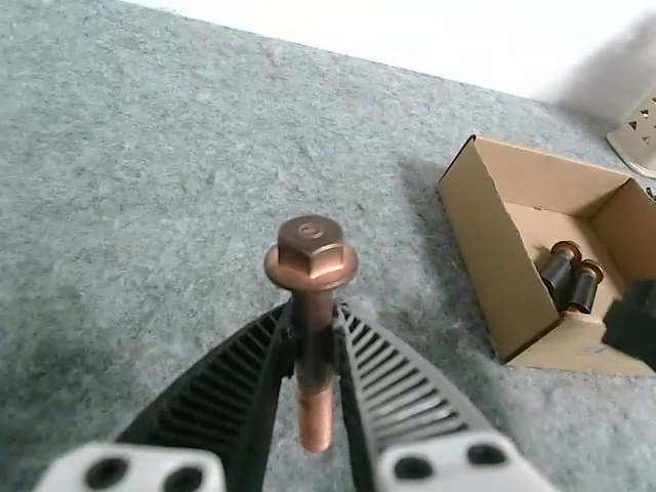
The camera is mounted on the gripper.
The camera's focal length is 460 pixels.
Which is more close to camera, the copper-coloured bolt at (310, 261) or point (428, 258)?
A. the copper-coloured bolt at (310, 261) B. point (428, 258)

A.

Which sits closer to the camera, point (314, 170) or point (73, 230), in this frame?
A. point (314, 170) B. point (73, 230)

B.

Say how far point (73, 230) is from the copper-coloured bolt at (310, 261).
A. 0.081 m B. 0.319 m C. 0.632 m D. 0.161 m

D.

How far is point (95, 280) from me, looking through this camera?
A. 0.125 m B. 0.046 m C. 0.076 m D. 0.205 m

D.

